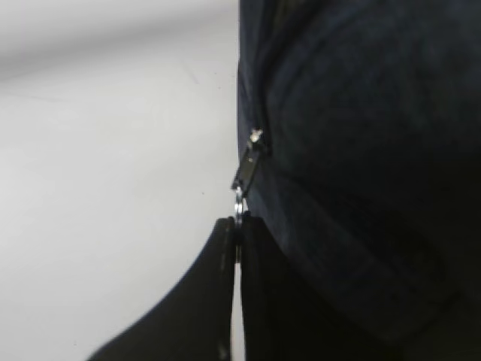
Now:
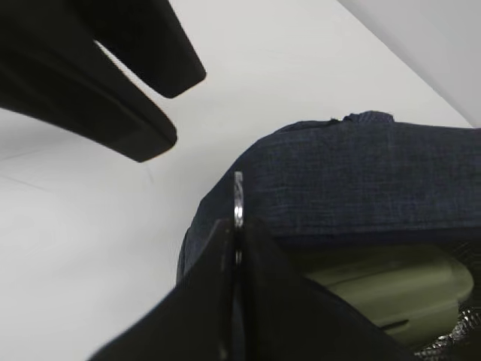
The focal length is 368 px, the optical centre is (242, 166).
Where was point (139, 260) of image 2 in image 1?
[186, 165]
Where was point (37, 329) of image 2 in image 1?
[48, 255]
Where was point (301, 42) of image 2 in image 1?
out of view
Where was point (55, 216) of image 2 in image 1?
[73, 127]
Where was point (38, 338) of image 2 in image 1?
[50, 266]
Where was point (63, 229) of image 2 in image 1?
[83, 139]
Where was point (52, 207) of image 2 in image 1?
[68, 118]
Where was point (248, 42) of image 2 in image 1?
out of view
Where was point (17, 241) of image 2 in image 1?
[24, 156]
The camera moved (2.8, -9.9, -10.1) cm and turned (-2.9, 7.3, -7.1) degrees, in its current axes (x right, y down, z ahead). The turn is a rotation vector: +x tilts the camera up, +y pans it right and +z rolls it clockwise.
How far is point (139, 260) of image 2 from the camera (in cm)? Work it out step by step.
Same point in image 1: (186, 165)
Lens distortion: small
With the camera's turn undone = (186, 165) rotated by (2.9, -7.3, 7.1) degrees = (139, 136)
Shift in y = 136 - 260 = -124 px
Pixels from centre = 136 - 166 = -30 px
Depth = (focal length * move down - pixels from centre * move ahead) / shift = (368 * (-9.9) - (-30) * (-10.1)) / (-124) = (-3643.2 - 303) / (-124) = -3946.2 / (-124) = 31.8 cm
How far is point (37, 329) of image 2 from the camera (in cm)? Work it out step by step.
Same point in image 1: (48, 255)
Lens distortion: small
With the camera's turn undone = (48, 255) rotated by (2.9, -7.3, 7.1) degrees = (-24, 213)
Shift in y = 213 - 329 = -116 px
Pixels from centre = 213 - 166 = 47 px
Depth = (focal length * move down - pixels from centre * move ahead) / shift = (368 * (-9.9) - 47 * (-10.1)) / (-116) = (-3643.2 - (-474.7)) / (-116) = -3168.5 / (-116) = 27.3 cm
